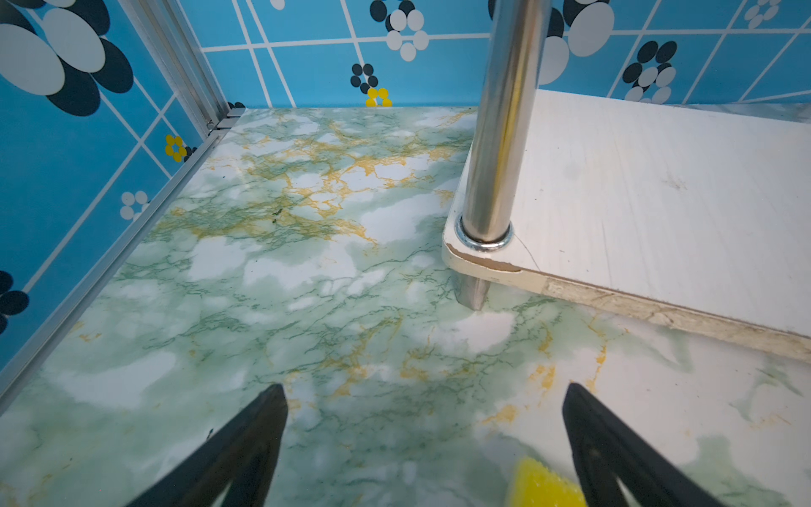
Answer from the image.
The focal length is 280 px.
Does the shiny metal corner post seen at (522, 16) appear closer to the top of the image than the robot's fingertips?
yes
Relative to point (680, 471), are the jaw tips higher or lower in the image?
higher
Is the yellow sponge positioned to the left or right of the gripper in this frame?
right
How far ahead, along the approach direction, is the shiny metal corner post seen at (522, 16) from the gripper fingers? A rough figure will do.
35mm
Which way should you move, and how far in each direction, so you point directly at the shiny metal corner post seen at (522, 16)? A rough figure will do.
right: 29mm; up: 103mm
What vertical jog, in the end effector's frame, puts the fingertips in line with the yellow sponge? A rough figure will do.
down: 58mm
